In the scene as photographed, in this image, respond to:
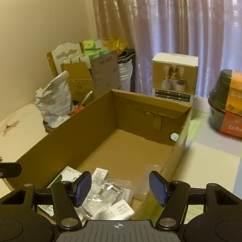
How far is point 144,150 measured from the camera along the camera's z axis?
1.353ft

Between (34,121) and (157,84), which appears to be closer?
(157,84)

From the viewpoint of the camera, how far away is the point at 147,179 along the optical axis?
33.8 cm

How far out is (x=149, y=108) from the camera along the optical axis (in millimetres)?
388

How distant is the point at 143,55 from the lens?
1.523m

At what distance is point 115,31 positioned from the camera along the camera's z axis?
1580mm

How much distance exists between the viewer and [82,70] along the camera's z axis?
1038 mm

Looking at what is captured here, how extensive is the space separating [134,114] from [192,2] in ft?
4.009

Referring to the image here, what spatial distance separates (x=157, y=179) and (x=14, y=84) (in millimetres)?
1533

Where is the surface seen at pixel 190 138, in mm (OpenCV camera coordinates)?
(192, 45, 433)

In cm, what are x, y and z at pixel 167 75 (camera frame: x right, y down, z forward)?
(13.2, -13.1, 44.7)

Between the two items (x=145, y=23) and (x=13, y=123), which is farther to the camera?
(x=145, y=23)

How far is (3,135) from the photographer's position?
1.029 metres

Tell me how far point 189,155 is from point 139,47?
136.2 cm

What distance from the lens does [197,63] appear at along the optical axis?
410 mm

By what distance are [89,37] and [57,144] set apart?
71.36 inches

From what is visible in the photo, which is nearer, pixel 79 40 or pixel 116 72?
pixel 116 72

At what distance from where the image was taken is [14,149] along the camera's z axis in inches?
35.09

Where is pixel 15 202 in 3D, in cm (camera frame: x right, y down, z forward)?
(-5.6, 4.1, 6.7)

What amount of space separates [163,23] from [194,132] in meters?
1.174

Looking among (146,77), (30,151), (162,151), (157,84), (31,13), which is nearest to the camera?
(30,151)

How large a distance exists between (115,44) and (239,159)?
1.318m

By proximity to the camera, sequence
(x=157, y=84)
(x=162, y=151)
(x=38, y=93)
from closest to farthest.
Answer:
1. (x=162, y=151)
2. (x=157, y=84)
3. (x=38, y=93)
